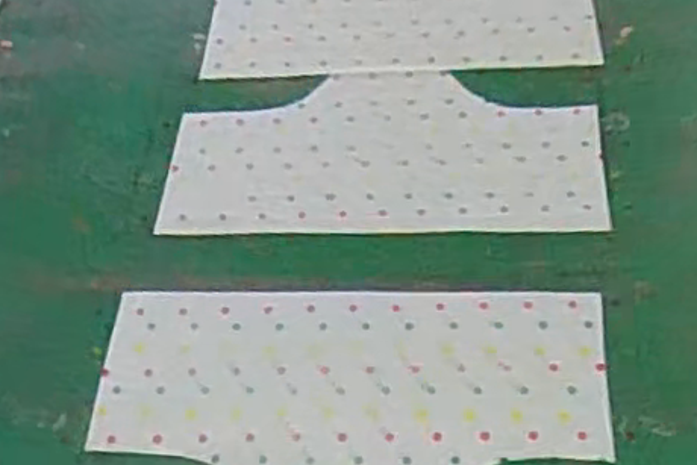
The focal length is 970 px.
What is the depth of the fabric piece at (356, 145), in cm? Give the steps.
Opposite edges: (172, 156), (601, 153)
Physical size: about 32.4 cm
Size in pixels = sqrt((601 - 172)^2 + (156 - 153)^2) = 429 px
Depth = focal length * physical size / size in pixels = 970 * 32.4 / 429 = 73.3 cm
